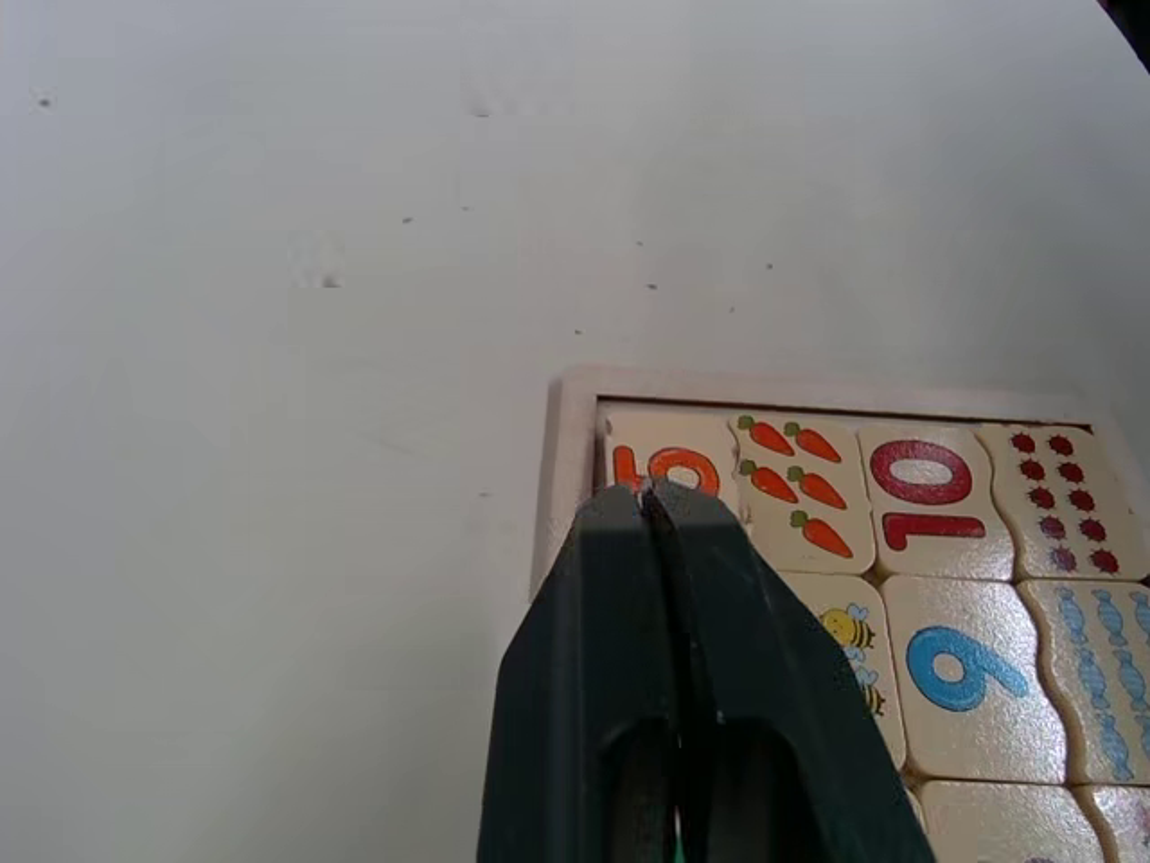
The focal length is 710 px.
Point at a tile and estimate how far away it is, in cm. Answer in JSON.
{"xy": [980, 720], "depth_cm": 12.3}
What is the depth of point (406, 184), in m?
0.202
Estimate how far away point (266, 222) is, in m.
0.192
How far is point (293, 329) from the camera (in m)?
0.172
